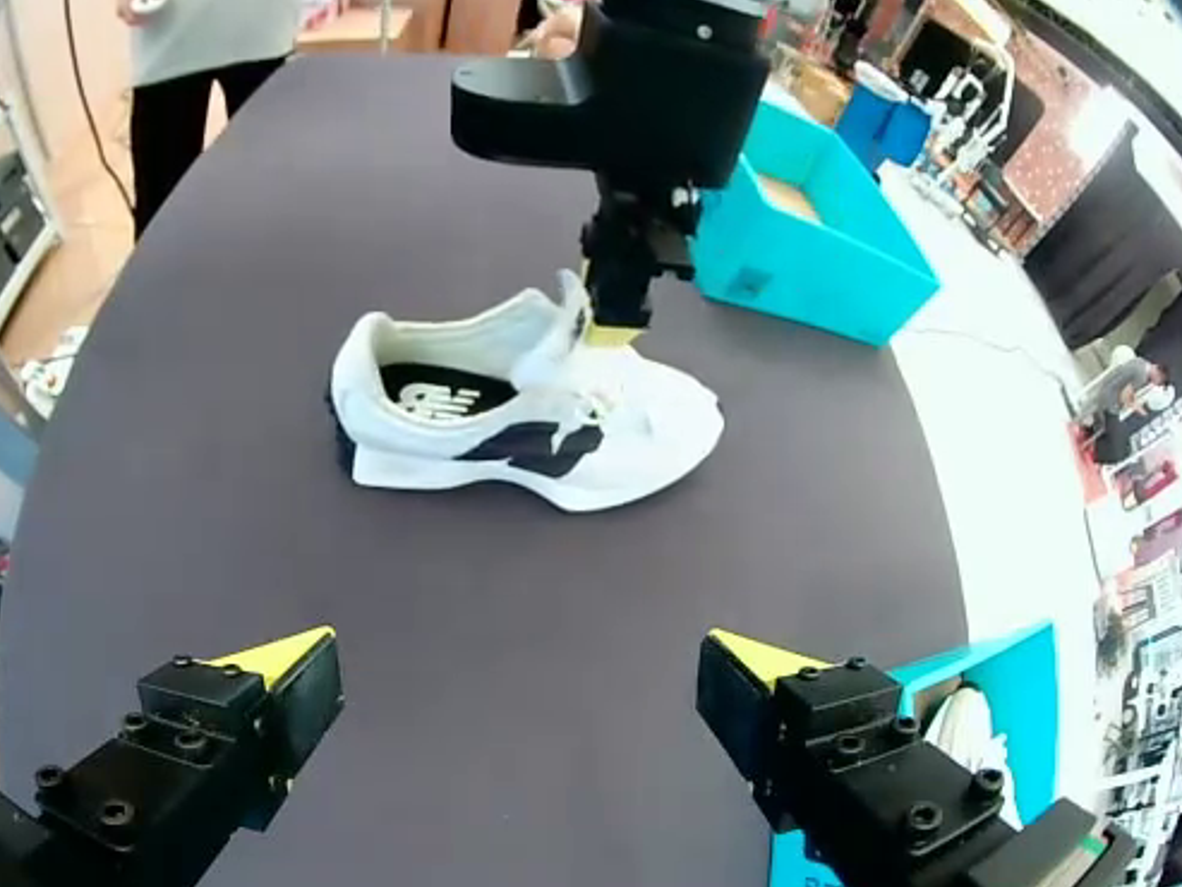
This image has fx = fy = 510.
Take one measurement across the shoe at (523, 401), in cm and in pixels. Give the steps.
Actual size ≈ 13.5 cm
Endpoints: (502, 305), (544, 497)
Size in the image = √((544 − 502)² + (497 − 305)²) = 197 px
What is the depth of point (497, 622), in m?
0.328
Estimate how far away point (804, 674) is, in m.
0.077
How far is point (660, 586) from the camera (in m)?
0.360
